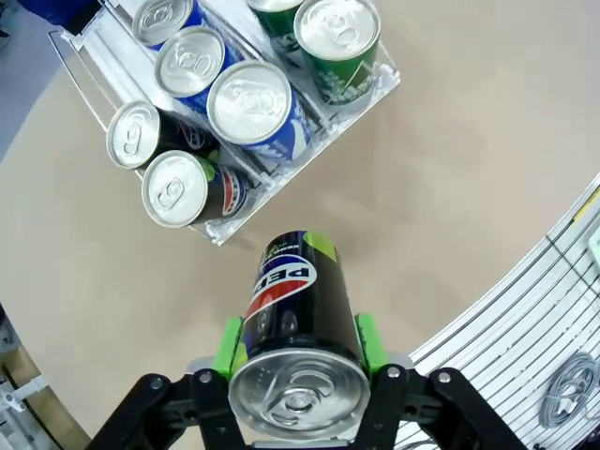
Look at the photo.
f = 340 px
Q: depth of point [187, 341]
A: 368 mm
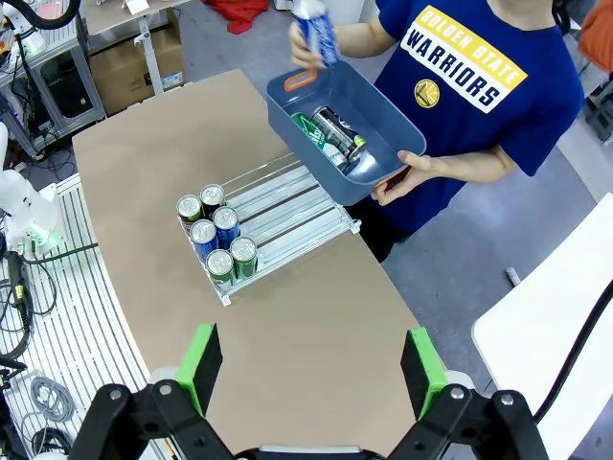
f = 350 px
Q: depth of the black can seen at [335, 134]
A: 637 mm
